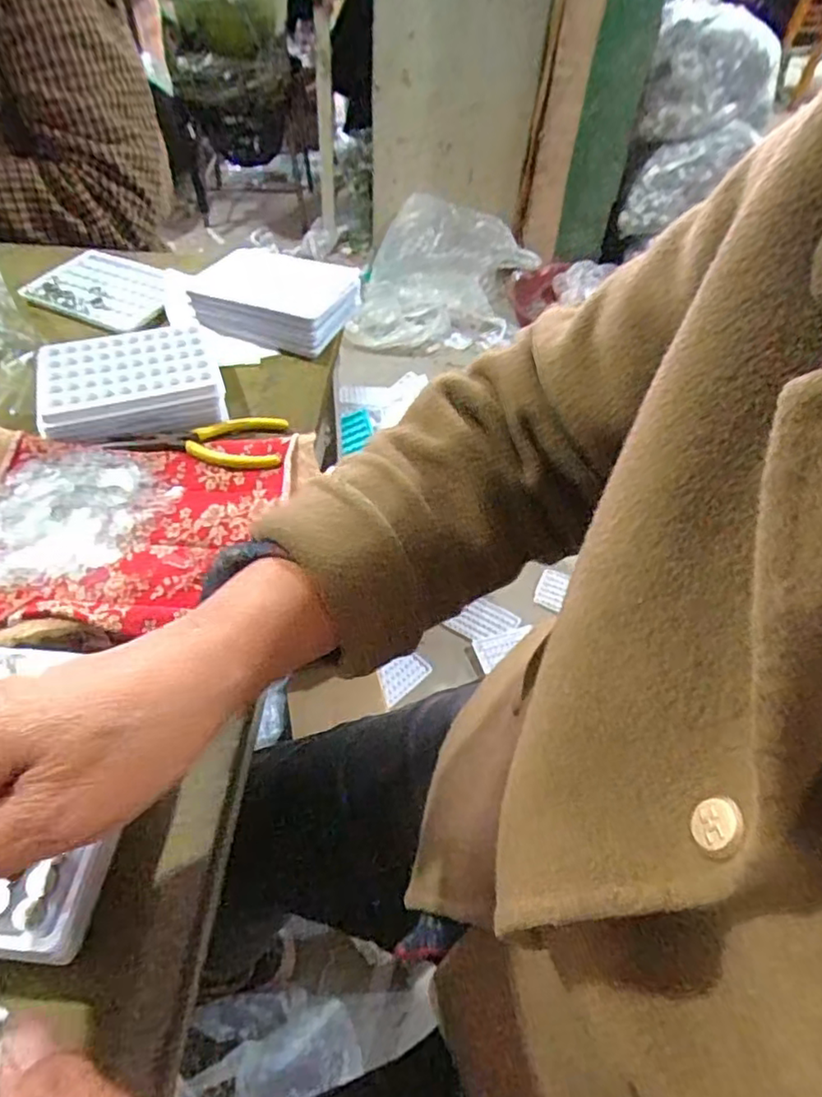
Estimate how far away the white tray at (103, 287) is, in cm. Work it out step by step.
Endpoints: (38, 276), (163, 314)
Actual size ≈ 12.1 cm
Size in the image = √((163 − 38)² + (314 − 276)²) = 131 px
Focal length ≈ 640 px
Distance from the camera = focal length × actual size ÷ size in the image = 640 × 12.1 ÷ 131 = 59.1 cm
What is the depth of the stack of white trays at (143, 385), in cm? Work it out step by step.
Endpoints: (35, 397), (222, 378)
Actual size ≈ 14.1 cm
Size in the image = √((222 − 35)² + (397 − 378)²) = 188 px
Distance from the camera = focal length × actual size ÷ size in the image = 640 × 14.1 ÷ 188 = 48.0 cm
